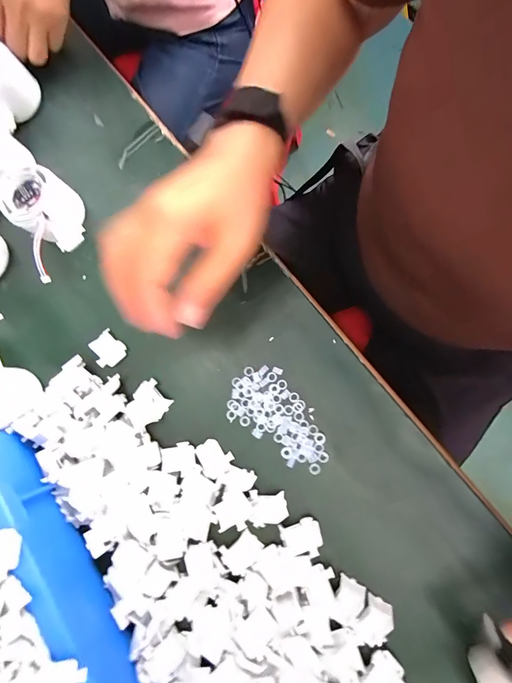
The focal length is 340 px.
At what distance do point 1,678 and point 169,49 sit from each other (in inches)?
31.49

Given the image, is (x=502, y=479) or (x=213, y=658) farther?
(x=502, y=479)

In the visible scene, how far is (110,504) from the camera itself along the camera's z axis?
29.0 cm

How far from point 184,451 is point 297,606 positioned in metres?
0.152

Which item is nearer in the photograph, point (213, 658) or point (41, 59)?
point (213, 658)

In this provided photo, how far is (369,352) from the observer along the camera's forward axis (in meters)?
0.515

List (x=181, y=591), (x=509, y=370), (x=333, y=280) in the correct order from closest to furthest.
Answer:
(x=181, y=591)
(x=509, y=370)
(x=333, y=280)

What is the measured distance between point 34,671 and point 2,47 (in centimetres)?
51.9

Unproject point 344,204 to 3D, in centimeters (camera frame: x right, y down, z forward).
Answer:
(13.0, -20.2, 50.0)

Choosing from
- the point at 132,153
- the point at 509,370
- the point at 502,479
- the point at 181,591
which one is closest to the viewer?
the point at 181,591

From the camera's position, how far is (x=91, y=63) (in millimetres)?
375

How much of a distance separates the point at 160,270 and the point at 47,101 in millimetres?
314

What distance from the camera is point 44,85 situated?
0.374 m

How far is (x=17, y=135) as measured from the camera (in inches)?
14.23

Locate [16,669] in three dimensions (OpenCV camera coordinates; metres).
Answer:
(-0.152, 0.208, 0.215)

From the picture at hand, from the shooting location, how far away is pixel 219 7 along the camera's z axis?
0.546 metres

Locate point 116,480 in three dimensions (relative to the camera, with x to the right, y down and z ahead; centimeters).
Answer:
(-12.1, 12.1, 29.4)

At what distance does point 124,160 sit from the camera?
35.4cm

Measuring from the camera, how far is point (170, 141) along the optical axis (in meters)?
0.348

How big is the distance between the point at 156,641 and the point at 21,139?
504mm

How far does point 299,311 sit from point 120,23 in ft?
2.176

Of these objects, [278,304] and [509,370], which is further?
[509,370]

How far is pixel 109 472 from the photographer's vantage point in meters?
0.295
